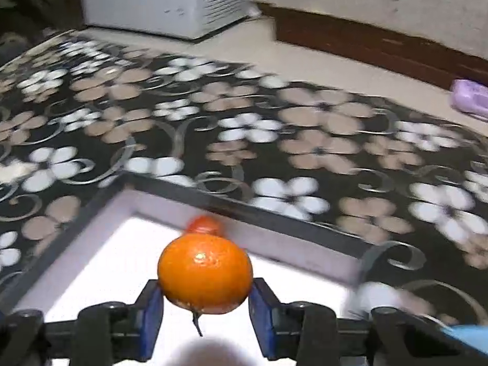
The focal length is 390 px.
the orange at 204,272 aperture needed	3.4 cm
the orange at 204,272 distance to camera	13.1 cm
